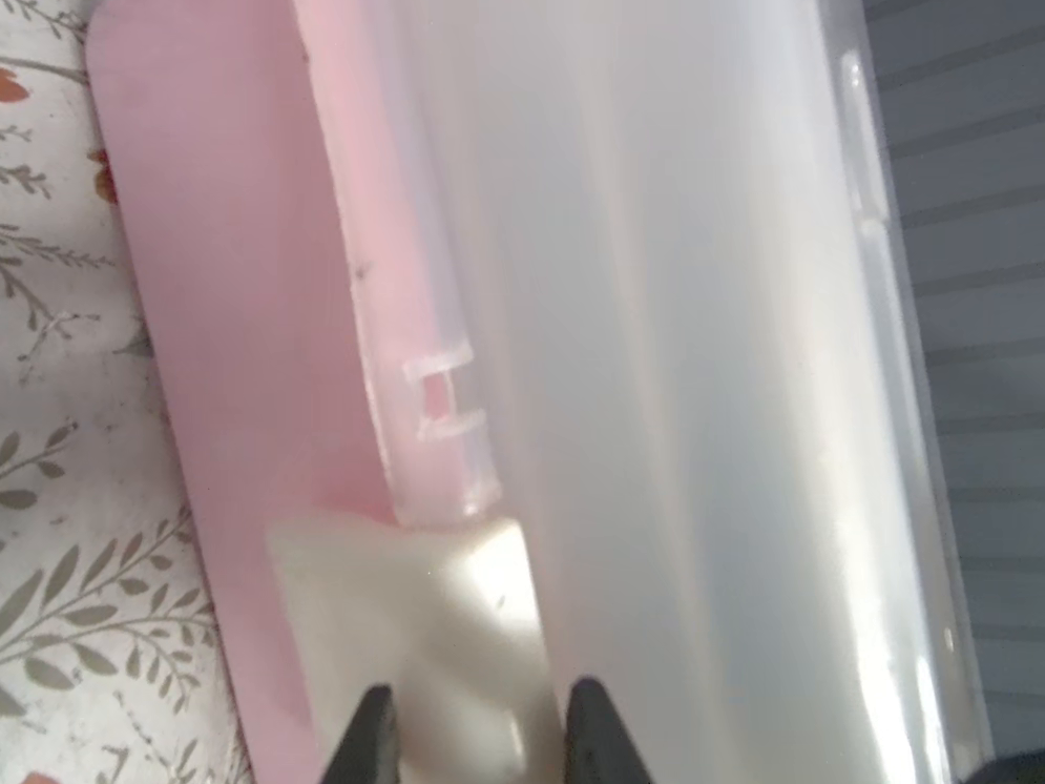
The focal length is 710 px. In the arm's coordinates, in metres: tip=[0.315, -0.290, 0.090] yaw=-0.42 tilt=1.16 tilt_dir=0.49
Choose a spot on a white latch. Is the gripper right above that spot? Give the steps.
White latch: pixel (431, 616)
Spot straight below the gripper: (474, 729)
Offset right in the picture ≈ -0.009 m
Offset up in the picture ≈ 0.012 m
Picture right, in the arm's axes = (cos(yaw), sin(yaw)) = (cos(-0.42), sin(-0.42)) = (0.913, -0.408)
Picture up, in the arm's axes = (-sin(yaw), cos(yaw)) = (0.408, 0.913)
Move = offset right × picture right + offset up × picture up = -0.009 × (0.913, -0.408) + 0.012 × (0.408, 0.913) = (-0.003, 0.015) m
Goal = tip + move = (0.315, -0.290) + (-0.003, 0.015) = (0.312, -0.275) m
Distance to move = √((-0.003)² + 0.015²) = 0.015 m
Lined up (within 0.02 m)? 0.015 < 0.02, so yes
